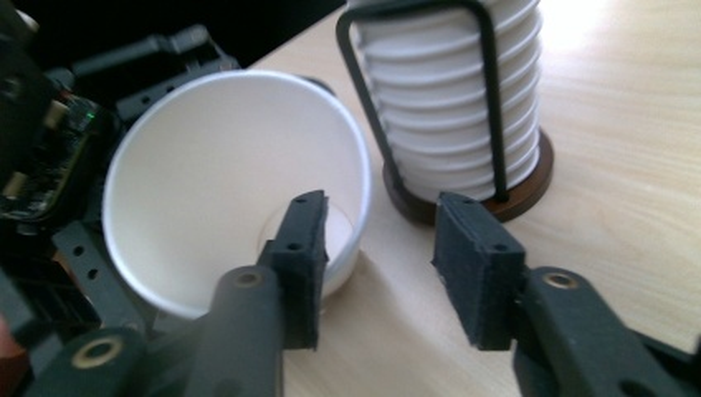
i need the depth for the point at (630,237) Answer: I'd estimate 17.5 cm.
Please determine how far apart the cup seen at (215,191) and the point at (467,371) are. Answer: Best guess: 13.9 cm.
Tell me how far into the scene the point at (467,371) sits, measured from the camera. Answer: The camera is 15.7 cm from the point at (467,371).
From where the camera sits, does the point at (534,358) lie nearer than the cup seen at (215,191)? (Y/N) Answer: Y
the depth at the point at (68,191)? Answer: Its depth is about 13.2 cm.
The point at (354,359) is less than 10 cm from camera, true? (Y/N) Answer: N
